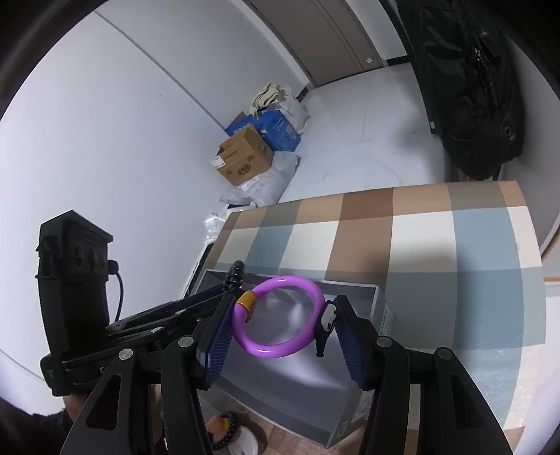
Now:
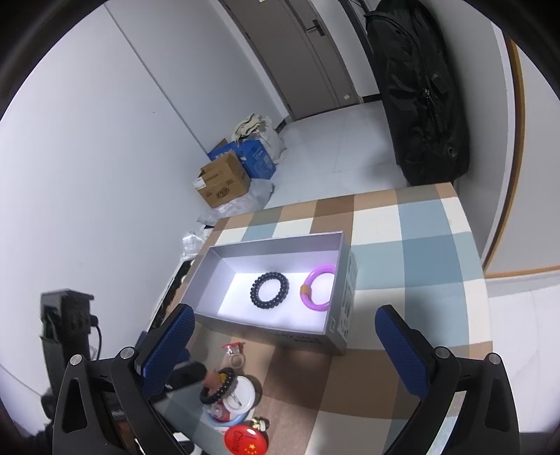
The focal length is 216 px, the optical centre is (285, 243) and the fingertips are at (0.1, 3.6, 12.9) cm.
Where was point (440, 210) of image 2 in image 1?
[506, 225]
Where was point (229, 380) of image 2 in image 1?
[233, 427]
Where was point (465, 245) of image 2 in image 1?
[534, 288]
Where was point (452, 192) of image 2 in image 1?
[520, 197]
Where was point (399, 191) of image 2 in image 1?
[452, 188]
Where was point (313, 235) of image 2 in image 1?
[336, 283]
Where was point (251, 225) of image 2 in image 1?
[263, 226]
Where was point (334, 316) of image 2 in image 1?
[346, 418]
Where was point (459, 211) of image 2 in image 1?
[528, 228]
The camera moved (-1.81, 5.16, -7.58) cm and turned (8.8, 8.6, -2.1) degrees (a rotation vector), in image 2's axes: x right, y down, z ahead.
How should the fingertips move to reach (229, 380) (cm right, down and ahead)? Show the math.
In image 1: (233, 427)
Lens distortion: too large to triangulate
Depth ≈ 17.3 cm
Right of the camera ≈ -5.4 cm
Down from the camera ≈ 13.2 cm
From the fingertips = (right, down, depth) − fingertips = (-5.4, 13.2, 17.3) − (0.1, 3.6, 12.9) = (-5.5, 9.6, 4.4) cm
If I closed now, would that point be between the fingertips? no
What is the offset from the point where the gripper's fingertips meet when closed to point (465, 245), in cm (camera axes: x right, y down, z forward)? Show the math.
In image 1: (534, 288)
Lens distortion: too large to triangulate
Depth ≈ 17.0 cm
Right of the camera ≈ 19.0 cm
Down from the camera ≈ 0.2 cm
From the fingertips = (right, down, depth) − fingertips = (19.0, 0.2, 17.0) − (0.1, 3.6, 12.9) = (18.9, -3.4, 4.1) cm
If I closed now, would that point be between the fingertips? no
